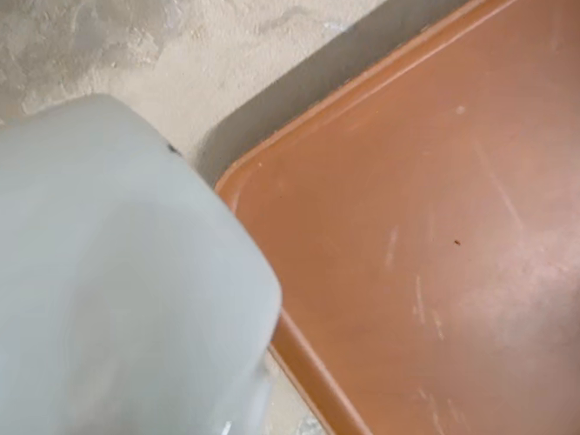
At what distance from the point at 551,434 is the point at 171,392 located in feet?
0.637

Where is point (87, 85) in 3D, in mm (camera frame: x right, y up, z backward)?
(-77, 46, -210)

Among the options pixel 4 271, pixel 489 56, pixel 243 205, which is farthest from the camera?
pixel 243 205

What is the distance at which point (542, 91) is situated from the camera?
0.184 m

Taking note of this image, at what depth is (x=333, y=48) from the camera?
0.627ft

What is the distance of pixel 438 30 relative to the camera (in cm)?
17.0

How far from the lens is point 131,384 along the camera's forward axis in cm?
8.3

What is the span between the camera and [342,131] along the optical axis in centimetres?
19.9

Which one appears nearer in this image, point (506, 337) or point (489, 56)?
point (489, 56)

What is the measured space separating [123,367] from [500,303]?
0.165m

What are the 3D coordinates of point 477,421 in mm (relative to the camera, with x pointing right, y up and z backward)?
(71, -72, -239)

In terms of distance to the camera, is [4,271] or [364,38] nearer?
[4,271]

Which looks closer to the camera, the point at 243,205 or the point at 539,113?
the point at 539,113

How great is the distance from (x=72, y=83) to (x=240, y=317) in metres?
0.149

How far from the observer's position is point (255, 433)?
3.97 inches

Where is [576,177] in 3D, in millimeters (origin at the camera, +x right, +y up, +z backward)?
(89, 13, -193)

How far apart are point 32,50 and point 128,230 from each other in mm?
154

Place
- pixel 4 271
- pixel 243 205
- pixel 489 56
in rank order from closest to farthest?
1. pixel 4 271
2. pixel 489 56
3. pixel 243 205

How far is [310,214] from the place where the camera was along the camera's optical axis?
21.3 cm

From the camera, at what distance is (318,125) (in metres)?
0.199

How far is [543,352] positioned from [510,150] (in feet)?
0.243

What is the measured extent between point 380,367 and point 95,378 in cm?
17.0

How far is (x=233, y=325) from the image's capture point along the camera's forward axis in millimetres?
97
